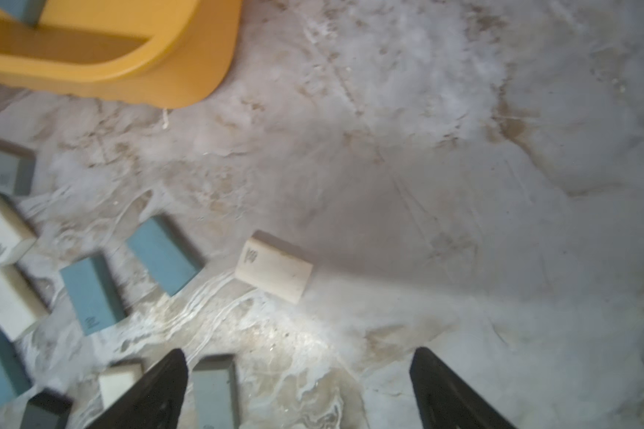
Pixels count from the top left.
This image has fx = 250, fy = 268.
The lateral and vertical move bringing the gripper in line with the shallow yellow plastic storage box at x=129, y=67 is 0.06 m left and 0.09 m up.
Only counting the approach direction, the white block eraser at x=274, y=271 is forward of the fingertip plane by 0.06 m.
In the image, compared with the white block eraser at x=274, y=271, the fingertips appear lower.
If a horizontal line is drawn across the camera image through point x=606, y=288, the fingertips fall below it.
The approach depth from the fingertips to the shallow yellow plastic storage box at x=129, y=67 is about 0.04 m.
